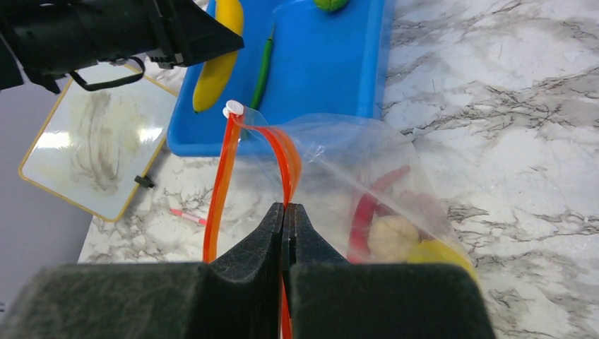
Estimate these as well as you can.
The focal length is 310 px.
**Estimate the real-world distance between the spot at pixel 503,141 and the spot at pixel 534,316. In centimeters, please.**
~17.8 centimeters

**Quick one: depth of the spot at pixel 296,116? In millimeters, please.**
~496 millimeters

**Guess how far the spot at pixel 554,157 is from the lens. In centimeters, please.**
~31.2 centimeters

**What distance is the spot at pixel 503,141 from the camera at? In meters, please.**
~0.339 meters

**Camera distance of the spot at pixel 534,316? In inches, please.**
~11.1 inches

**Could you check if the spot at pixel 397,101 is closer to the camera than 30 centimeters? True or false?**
false

